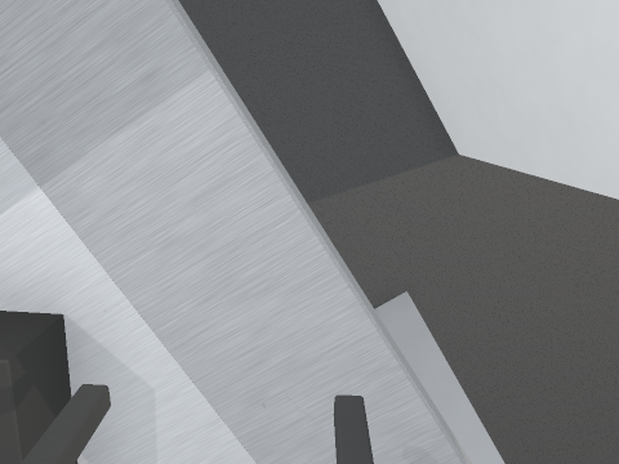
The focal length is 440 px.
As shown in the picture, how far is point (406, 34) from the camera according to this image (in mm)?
926

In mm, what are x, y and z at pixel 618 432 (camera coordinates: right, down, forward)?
(881, 572, 1291)

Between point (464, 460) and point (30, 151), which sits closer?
point (30, 151)

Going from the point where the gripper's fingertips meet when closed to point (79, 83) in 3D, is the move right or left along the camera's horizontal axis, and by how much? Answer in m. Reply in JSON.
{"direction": "left", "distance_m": 0.079}

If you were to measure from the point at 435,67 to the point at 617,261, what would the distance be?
72.1 cm

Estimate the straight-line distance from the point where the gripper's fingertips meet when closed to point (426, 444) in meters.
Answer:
0.169

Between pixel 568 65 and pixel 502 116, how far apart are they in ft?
0.779

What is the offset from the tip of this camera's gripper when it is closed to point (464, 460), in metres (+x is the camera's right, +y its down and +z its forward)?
(0.114, 0.083, 0.130)

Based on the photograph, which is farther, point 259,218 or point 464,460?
point 464,460

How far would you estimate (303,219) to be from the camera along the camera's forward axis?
215 millimetres

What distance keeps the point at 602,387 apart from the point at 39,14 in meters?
1.506

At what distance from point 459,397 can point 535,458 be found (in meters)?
0.796

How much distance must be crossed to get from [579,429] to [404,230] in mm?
796

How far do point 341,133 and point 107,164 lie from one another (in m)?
0.894

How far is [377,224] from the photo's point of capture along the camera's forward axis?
1.121 m

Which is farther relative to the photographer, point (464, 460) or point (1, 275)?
point (464, 460)

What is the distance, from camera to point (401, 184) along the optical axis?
1.095 meters

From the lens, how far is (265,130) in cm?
105.6

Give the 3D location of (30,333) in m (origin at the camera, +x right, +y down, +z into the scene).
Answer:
(-0.132, 0.048, 0.205)

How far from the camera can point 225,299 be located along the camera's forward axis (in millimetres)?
225

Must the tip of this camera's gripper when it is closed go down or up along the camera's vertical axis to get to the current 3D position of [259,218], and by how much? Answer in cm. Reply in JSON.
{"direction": "up", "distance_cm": 5.5}

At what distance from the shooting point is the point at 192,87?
0.198 meters

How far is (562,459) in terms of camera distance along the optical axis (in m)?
1.315

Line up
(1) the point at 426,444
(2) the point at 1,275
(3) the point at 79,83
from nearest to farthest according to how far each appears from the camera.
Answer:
(3) the point at 79,83, (2) the point at 1,275, (1) the point at 426,444

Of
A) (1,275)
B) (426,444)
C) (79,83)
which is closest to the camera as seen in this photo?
(79,83)

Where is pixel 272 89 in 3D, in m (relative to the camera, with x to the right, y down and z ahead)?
(-0.086, -0.333, 1.031)

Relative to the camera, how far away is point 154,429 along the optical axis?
0.806ft
